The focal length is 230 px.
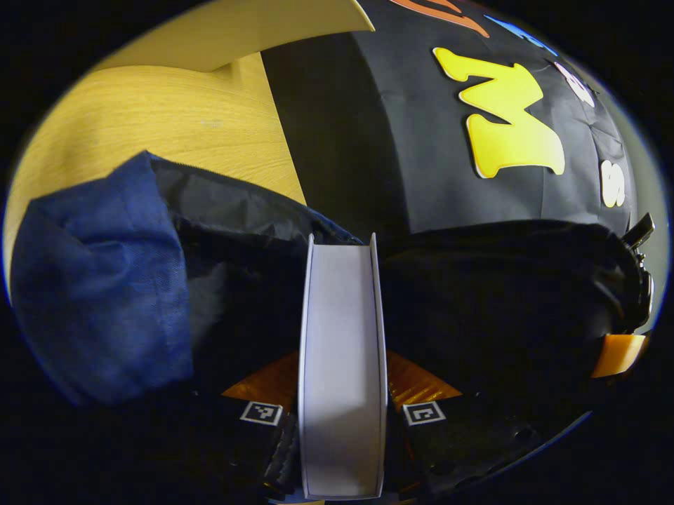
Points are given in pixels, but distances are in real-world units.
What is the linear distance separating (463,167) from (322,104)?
0.285 meters

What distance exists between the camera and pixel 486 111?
0.283 m

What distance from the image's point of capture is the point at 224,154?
0.660 ft

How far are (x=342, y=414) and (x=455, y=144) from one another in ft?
1.487

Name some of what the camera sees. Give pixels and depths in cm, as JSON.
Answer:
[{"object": "book", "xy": [341, 336], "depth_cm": 9.7}]

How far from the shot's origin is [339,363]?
0.292 ft

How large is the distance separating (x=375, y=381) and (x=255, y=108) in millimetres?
382

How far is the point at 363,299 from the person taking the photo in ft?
0.353

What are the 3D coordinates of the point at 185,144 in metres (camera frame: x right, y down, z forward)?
(-0.139, -0.112, 0.144)

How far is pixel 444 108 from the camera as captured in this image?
295 millimetres

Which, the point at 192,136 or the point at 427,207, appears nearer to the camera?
the point at 192,136

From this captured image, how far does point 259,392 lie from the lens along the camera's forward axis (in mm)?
80

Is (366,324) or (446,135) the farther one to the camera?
(446,135)

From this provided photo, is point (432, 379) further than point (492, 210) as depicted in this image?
No

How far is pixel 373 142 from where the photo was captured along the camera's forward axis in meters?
0.327

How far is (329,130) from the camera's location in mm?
327

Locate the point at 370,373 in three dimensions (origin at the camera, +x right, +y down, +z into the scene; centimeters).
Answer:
(1.5, 6.2, 8.6)

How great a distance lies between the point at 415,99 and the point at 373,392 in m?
0.454
